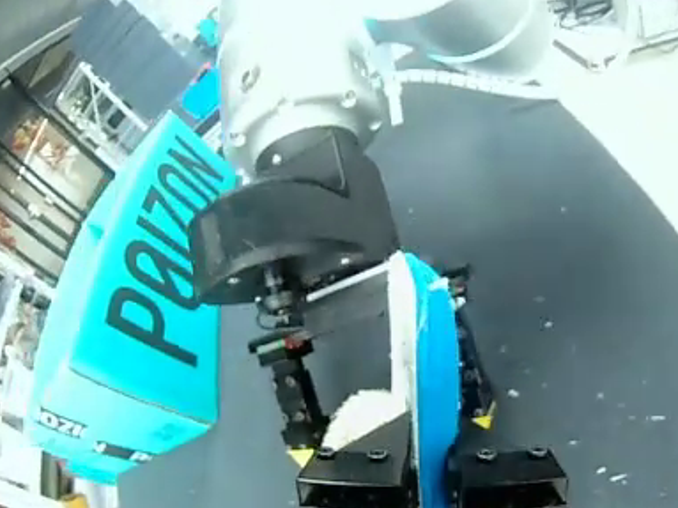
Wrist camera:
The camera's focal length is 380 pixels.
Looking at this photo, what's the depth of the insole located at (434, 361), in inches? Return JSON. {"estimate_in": 3.7}
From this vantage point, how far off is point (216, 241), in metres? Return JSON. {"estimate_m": 0.129}
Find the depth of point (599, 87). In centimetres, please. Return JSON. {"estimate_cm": 115.8}
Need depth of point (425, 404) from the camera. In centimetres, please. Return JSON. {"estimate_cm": 9.0}
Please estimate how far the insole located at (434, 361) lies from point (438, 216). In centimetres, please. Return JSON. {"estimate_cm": 19.8}
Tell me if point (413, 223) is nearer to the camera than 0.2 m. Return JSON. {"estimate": false}
